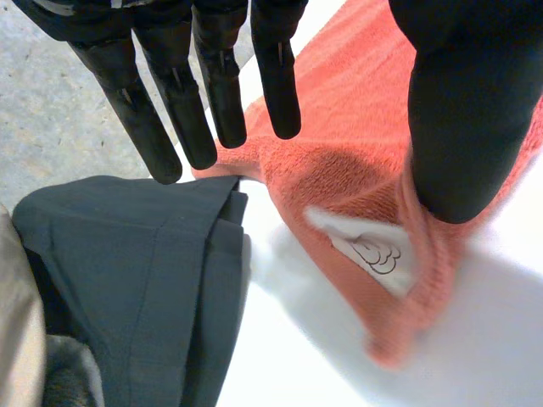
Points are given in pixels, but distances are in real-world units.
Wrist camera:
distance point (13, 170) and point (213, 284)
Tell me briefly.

53.8 centimeters

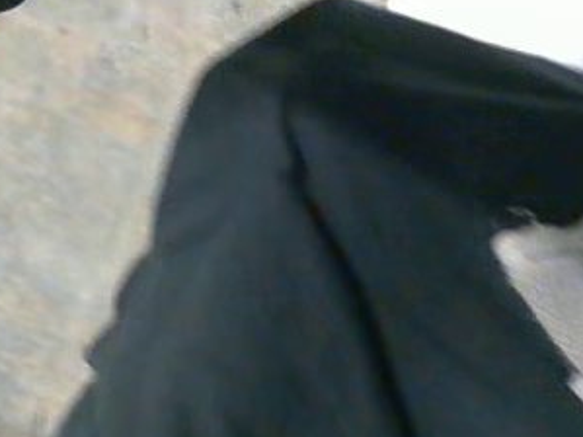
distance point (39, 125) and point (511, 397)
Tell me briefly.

45.3 centimeters

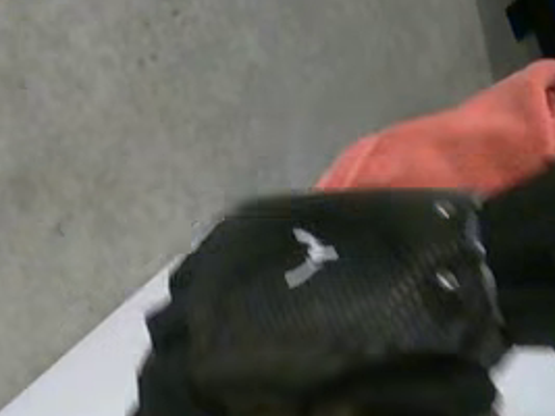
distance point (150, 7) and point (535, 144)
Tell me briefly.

53.1 centimeters

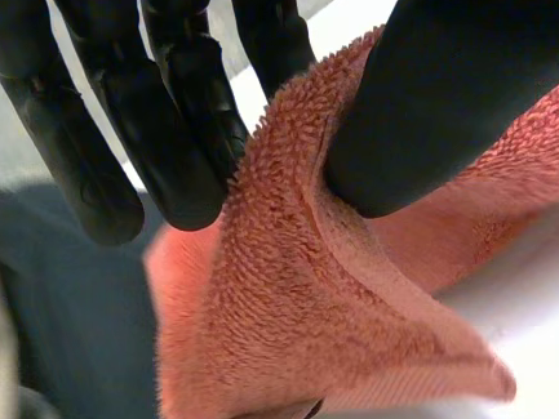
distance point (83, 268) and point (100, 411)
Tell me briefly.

6.5 centimeters

